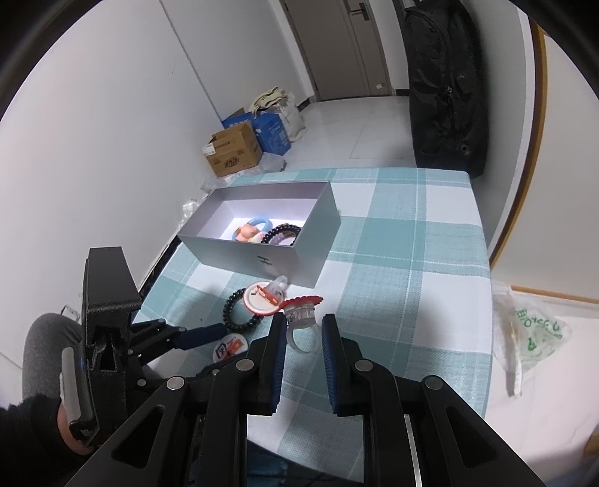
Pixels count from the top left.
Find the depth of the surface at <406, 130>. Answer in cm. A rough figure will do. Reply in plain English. Looks like 125 centimeters.
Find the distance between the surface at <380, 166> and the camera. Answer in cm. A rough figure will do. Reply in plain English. 107 centimeters.
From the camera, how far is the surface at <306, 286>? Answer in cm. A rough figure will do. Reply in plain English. It's about 24 centimeters away.
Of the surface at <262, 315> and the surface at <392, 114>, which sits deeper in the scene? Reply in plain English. The surface at <392, 114>, I'd say.
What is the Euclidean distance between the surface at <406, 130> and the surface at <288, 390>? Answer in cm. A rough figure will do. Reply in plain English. Somewhere around 161 centimeters.
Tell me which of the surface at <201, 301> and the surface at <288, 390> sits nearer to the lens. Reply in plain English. The surface at <288, 390> is nearer the lens.
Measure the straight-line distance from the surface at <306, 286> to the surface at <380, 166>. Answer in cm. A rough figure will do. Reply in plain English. It's about 105 centimeters.
